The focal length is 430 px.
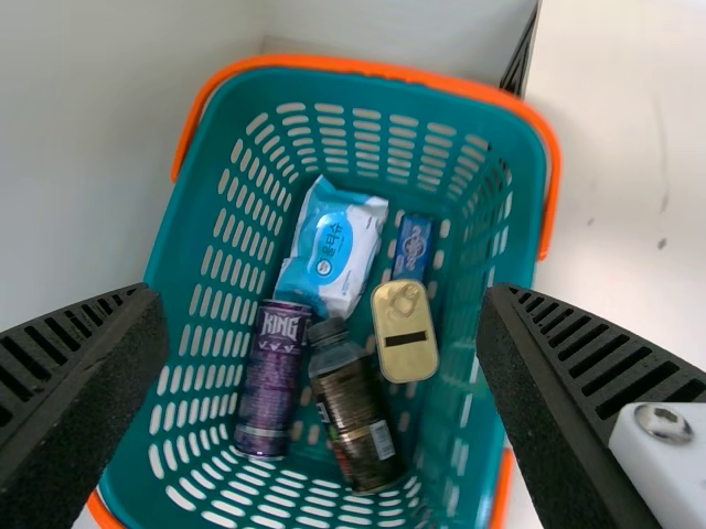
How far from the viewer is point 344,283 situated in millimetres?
449

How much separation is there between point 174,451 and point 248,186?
9.24 inches

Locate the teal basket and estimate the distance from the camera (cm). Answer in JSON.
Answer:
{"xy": [375, 68], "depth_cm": 33.9}

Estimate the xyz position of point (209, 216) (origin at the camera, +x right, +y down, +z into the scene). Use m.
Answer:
(-0.116, -0.033, 0.345)

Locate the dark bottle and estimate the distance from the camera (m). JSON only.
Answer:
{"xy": [359, 419], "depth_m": 0.396}

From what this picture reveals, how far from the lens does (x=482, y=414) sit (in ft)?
0.930

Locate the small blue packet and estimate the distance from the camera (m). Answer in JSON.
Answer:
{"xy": [414, 248], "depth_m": 0.471}

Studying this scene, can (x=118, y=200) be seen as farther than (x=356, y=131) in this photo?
No

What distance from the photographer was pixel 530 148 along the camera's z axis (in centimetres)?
31.2

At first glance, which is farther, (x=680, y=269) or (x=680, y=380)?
(x=680, y=269)

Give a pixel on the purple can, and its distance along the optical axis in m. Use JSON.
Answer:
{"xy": [270, 380], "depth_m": 0.421}

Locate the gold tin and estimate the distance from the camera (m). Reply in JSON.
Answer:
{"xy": [405, 336], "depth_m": 0.430}

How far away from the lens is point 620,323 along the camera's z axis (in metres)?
0.334

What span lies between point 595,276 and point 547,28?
22.7cm

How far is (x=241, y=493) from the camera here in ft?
1.202

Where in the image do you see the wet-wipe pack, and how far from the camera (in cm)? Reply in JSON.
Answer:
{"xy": [333, 248], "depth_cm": 45.6}

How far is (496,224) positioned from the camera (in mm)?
356

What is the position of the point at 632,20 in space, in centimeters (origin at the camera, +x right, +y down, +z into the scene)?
(24.9, -21.2, 37.9)

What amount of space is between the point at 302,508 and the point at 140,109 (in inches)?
14.46

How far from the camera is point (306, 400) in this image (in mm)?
467

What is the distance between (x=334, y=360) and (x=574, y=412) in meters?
0.351

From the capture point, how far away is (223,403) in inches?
16.86

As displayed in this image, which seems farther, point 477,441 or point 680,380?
point 477,441
